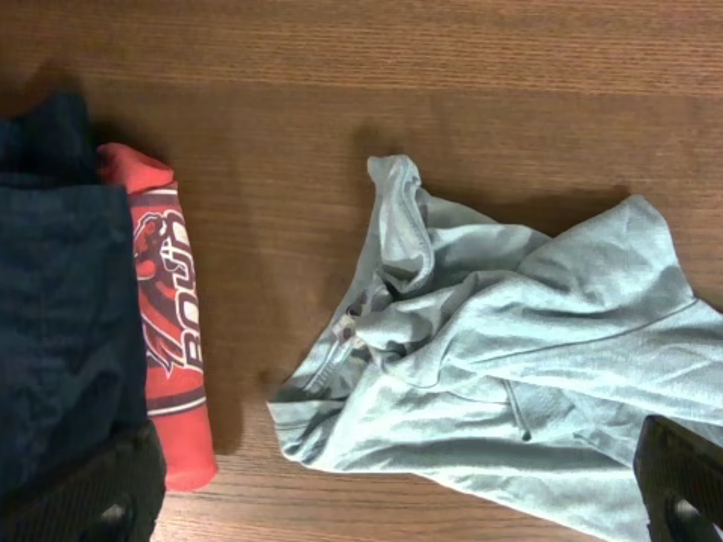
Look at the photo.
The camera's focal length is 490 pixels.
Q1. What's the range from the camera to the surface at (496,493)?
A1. approx. 28.6 cm

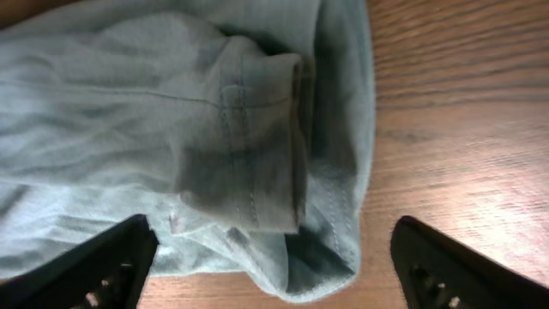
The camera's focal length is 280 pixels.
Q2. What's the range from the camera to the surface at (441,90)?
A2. approx. 10.7 cm

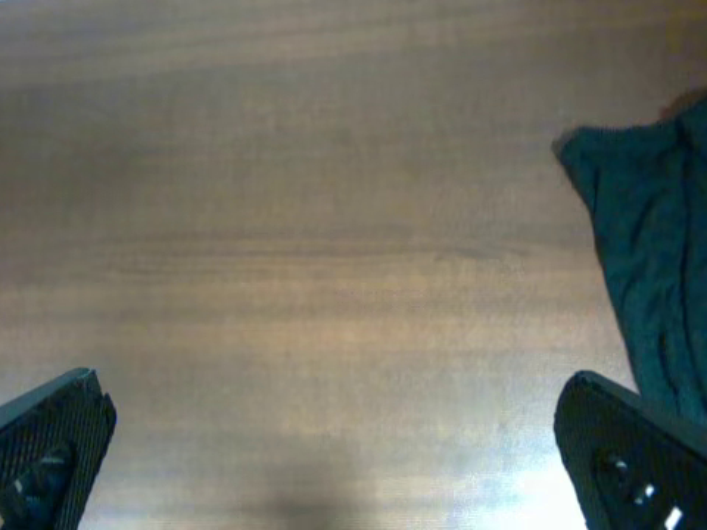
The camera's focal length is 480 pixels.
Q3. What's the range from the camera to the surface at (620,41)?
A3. approx. 58.1 cm

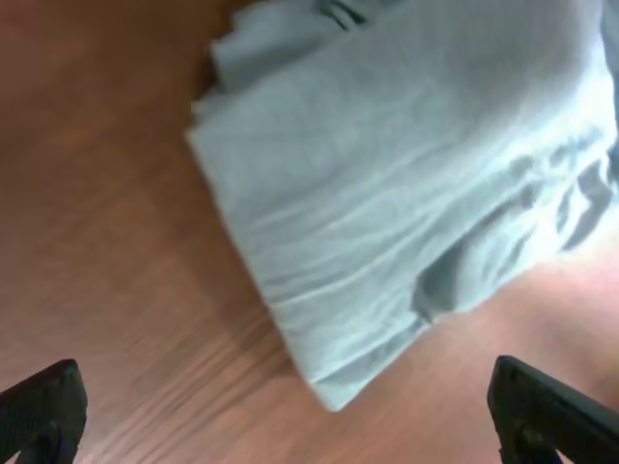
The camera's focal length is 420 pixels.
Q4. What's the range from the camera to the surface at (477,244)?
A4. approx. 18.2 cm

